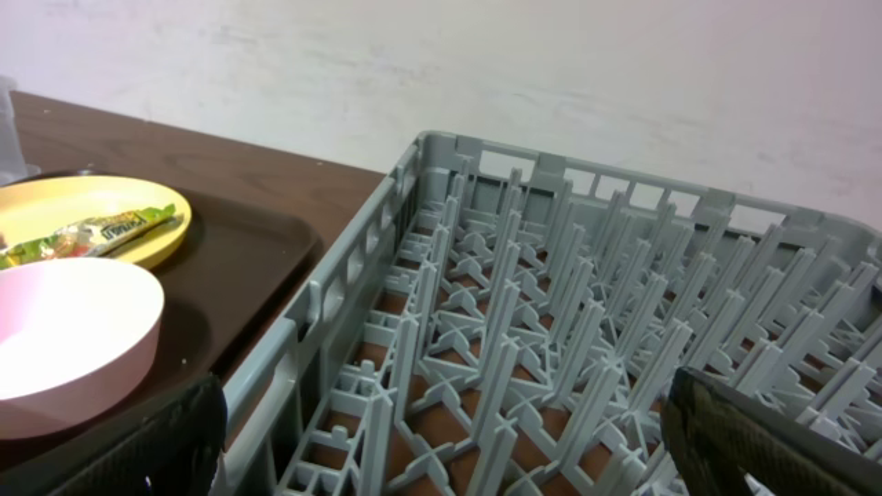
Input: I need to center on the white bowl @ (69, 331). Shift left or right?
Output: left
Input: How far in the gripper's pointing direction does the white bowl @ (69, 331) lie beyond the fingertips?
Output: 17.0 cm
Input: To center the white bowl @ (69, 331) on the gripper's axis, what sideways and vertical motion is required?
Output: left 24.4 cm; down 10.2 cm
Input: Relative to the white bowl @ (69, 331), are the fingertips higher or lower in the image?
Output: lower
